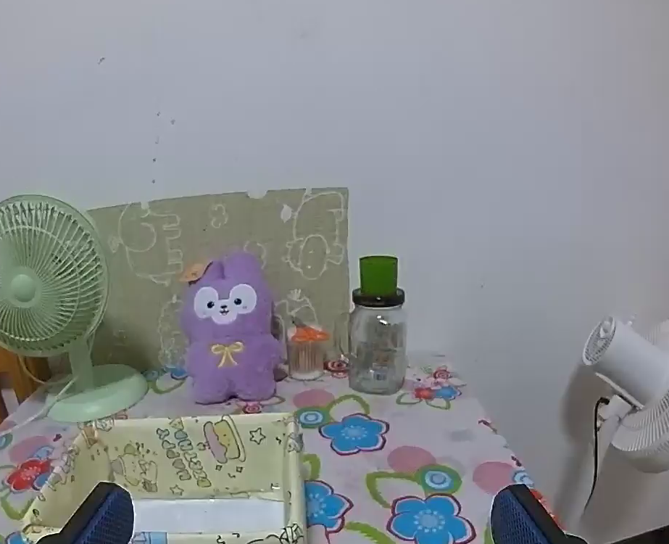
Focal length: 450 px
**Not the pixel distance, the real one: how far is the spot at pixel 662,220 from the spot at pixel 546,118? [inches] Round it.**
I get 13 in.

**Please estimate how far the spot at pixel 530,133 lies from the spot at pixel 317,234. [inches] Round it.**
Around 16 in, point to point.

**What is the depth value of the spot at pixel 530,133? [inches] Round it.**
About 27 in from the camera.

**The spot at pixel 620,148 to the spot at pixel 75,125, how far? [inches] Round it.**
Roughly 38 in.

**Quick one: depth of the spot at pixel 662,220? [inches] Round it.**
About 29 in from the camera.

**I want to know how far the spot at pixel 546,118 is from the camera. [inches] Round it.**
Depth: 27 in.

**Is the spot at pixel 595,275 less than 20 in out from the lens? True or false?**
false

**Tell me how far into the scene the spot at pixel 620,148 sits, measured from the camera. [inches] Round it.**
Looks like 28 in.

